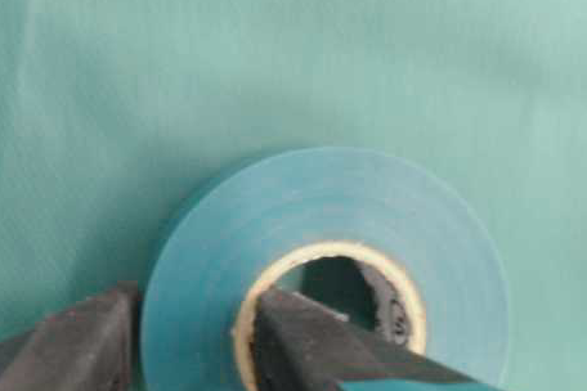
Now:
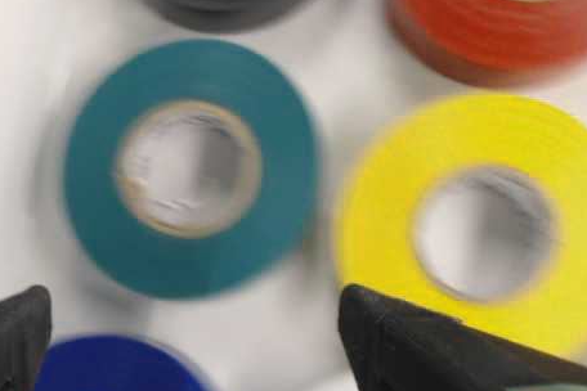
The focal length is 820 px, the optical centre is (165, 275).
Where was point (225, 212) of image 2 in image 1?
out of view
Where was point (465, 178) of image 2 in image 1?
out of view
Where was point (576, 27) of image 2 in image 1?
out of view
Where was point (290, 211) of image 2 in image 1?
out of view
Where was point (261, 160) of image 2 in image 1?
out of view
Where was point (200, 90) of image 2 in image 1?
out of view
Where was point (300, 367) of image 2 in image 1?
out of view
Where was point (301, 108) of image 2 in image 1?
out of view
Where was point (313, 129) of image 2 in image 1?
out of view
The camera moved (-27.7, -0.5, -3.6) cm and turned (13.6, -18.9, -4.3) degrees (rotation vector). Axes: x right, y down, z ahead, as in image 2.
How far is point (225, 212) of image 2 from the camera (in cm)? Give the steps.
In image 1: out of view, so can't triangulate
Estimated depth ~ 21.1 cm
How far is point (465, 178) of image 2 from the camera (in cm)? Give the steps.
In image 1: out of view, so can't triangulate
Estimated depth ~ 20.4 cm
